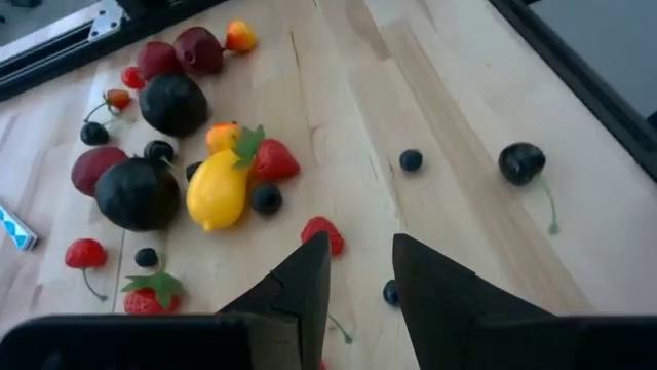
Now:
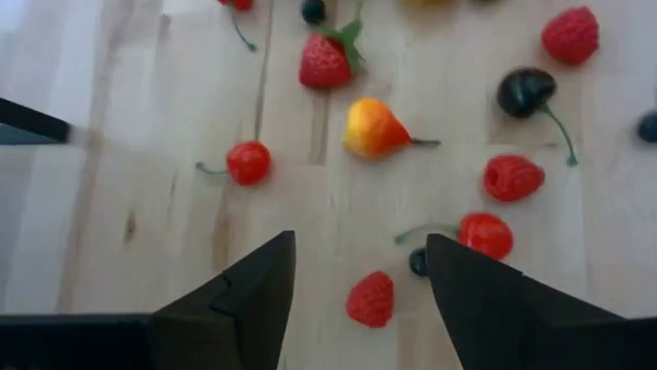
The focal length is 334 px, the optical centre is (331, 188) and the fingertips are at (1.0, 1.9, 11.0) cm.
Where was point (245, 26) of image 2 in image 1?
[99, 280]
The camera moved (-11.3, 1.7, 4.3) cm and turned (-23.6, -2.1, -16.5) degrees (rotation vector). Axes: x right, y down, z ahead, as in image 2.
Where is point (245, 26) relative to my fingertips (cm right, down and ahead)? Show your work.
Match in image 1: (99, 280)
Lens distortion: small
With the camera's turn undone = (99, 280) rotated by (23.6, 2.1, 16.5) degrees = (117, 74)
Parallax in x = 117 − 245 = -128 px
Pixels from centre = 117 − 331 = -214 px
Depth = (focal length × move right − pixels from centre × move ahead) / parallax = (334 × (-11.3) − (-214) × 4.3) / (-128) = (-3774.2 − (-920.2)) / (-128) = -2854 / (-128) = 22.3 cm
Right of the camera = (x − centre x) × depth / focal length = (245 − 331) × 22.3 / 334 = -5.7 cm
Down from the camera = (y − centre y) × depth / focal length = (26 − 188) × 22.3 / 334 = -10.8 cm
Offset = (right, down, depth) − fingertips = (-5.7, -10.8, 22.3) − (1.0, 1.9, 11.0) = (-6.7, -12.7, 11.3) cm
Between the fingers? no
